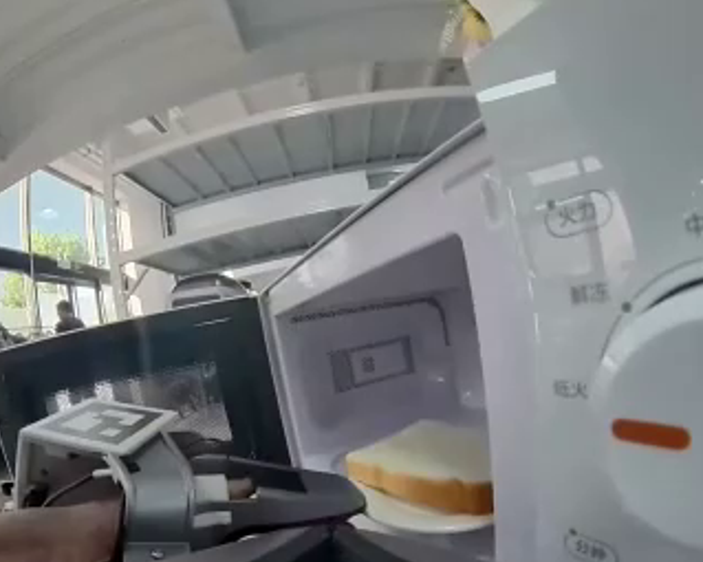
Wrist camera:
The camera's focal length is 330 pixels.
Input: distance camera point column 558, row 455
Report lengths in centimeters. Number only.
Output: 6
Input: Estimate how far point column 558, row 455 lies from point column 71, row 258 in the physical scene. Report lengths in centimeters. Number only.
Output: 638
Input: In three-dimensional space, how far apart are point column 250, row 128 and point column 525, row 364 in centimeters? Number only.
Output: 147
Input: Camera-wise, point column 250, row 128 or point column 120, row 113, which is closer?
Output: point column 250, row 128
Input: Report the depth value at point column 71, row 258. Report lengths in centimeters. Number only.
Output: 452
